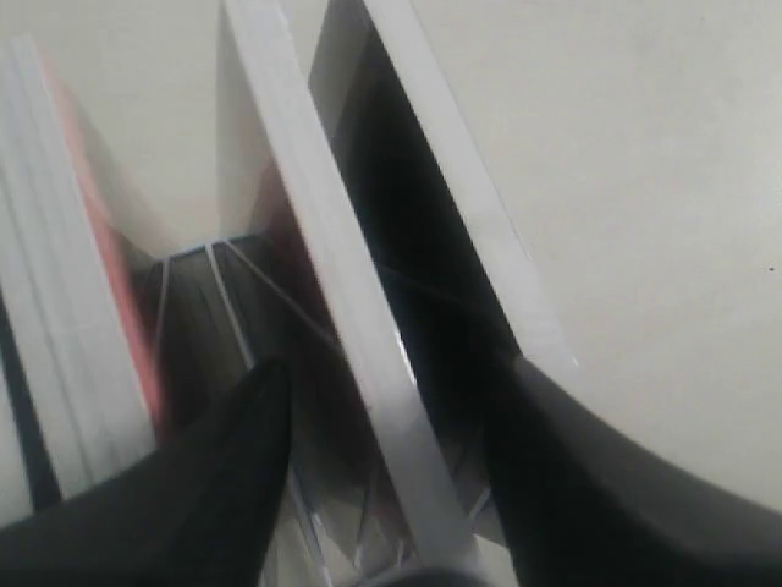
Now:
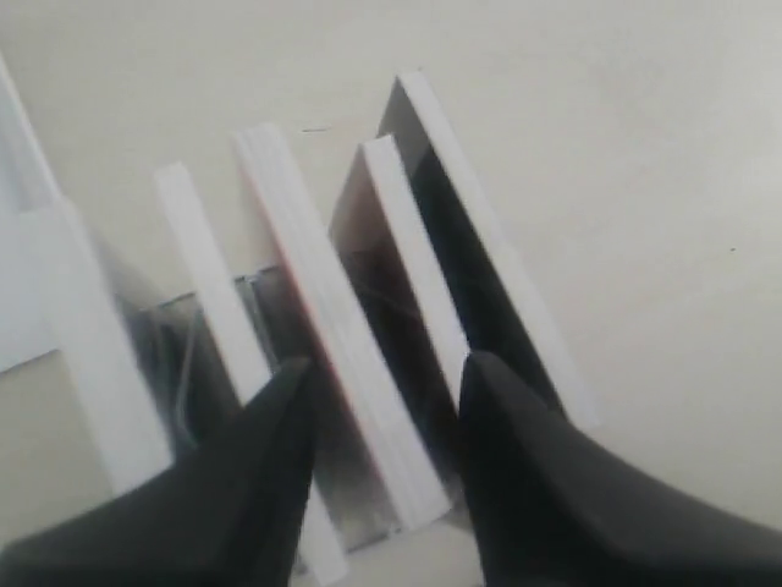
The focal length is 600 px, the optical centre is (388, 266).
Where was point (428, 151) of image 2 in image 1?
[395, 101]
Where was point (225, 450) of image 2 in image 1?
on the gripper
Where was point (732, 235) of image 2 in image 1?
[769, 252]
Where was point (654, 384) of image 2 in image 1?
[659, 430]
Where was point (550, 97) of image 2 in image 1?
[568, 59]
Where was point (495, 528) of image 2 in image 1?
on the gripper
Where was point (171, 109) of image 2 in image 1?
[79, 23]
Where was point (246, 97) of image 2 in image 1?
[180, 17]
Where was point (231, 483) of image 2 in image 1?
on the gripper
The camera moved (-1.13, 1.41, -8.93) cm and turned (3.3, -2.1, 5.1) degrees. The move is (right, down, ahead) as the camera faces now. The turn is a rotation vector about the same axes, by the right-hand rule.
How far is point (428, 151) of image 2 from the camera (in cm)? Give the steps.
Match in image 1: (395, 101)
Lens distortion: small
Corrected for the turn = (395, 101) rotated by (-3.3, 2.1, -5.1) degrees = (404, 137)
Disparity in x = 404 - 428 = -24 px
Pixels from centre = 404 - 388 = 16 px
Depth = (focal length * move right - pixels from centre * move ahead) / disparity = (600 * (-1.13) - 16 * (-8.93)) / (-24) = (-678 - (-142.88)) / (-24) = -535.12 / (-24) = 22.3 cm
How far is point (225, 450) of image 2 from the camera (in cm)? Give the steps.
Match in image 1: it moves with the camera, so can't triangulate
Depth: about 7.9 cm
